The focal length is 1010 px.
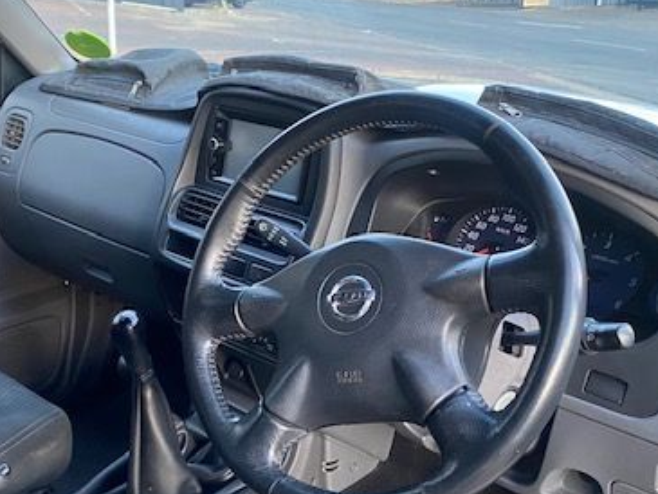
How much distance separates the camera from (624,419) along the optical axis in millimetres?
1469

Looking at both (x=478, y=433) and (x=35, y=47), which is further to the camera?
(x=35, y=47)

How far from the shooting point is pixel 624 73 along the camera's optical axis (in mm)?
2185

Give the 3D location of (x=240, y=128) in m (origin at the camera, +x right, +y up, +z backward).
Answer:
(-0.17, 0.23, -1.96)

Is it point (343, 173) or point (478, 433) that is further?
point (343, 173)

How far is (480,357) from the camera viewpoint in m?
1.28

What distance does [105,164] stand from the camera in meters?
2.24

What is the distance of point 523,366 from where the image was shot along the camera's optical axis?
1.44m

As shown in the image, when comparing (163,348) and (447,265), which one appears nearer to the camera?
(447,265)

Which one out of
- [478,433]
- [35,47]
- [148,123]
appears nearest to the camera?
[478,433]

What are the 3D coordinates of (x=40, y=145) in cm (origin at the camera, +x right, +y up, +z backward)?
(-69, 24, -240)

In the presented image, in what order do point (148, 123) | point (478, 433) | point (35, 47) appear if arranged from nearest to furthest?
point (478, 433), point (148, 123), point (35, 47)

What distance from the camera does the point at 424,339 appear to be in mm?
1233

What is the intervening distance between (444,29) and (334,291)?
4.74 feet

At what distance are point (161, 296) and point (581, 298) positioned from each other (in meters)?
1.18

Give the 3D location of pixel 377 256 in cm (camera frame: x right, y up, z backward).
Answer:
(6, -1, -129)

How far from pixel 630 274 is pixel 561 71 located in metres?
0.84

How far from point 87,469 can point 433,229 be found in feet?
3.98

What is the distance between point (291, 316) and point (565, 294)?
1.25 feet

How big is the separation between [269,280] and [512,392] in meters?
0.39

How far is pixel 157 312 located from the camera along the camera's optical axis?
2.24m

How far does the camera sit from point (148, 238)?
2.08 meters

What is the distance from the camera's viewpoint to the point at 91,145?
2291mm
